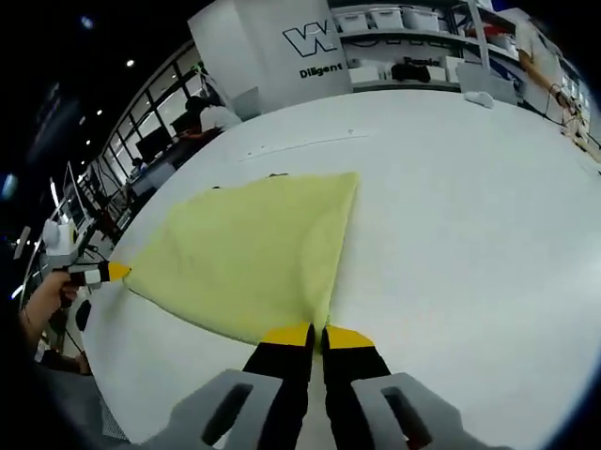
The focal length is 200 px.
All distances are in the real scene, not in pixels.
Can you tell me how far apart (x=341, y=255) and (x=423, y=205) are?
96 mm

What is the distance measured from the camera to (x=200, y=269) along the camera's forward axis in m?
0.176

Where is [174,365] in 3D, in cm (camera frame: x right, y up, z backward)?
(-12.8, -12.2, -12.1)

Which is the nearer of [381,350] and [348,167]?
[381,350]

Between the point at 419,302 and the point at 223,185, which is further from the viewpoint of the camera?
the point at 223,185

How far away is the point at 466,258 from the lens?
119 mm

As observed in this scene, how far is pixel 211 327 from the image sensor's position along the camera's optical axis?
13.9 cm

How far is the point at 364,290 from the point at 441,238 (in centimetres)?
7.9

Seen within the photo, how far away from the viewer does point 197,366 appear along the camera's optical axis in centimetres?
11.8

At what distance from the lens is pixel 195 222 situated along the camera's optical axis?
0.240 metres

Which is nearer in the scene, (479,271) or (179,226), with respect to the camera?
(479,271)

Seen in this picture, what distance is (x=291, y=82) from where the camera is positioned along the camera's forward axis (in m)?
1.901

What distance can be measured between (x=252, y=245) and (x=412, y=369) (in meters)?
0.163

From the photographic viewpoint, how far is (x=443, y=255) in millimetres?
129

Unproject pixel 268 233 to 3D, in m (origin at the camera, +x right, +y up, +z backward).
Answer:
(-0.040, 0.001, -0.181)

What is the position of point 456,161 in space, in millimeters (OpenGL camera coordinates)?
(196, 99, -201)

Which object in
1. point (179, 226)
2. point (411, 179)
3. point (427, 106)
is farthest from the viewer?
point (427, 106)

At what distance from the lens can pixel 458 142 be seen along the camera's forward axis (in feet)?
0.763

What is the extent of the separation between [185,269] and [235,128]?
0.927 metres

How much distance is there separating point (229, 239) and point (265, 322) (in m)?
0.101

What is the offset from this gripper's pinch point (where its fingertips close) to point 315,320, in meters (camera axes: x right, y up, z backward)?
(-0.008, 0.002, 0.012)

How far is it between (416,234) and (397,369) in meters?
0.107

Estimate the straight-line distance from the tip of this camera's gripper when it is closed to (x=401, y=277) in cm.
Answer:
5.9

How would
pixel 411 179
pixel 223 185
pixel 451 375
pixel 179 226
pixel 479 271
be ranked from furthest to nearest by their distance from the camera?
pixel 223 185
pixel 179 226
pixel 411 179
pixel 479 271
pixel 451 375

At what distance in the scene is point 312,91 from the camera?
1.978 metres

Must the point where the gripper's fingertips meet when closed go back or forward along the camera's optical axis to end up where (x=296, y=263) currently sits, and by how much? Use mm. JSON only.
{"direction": "forward", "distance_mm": 23}

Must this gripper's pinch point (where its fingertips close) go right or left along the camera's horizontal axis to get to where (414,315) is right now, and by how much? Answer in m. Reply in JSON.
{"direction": "right", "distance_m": 0.056}
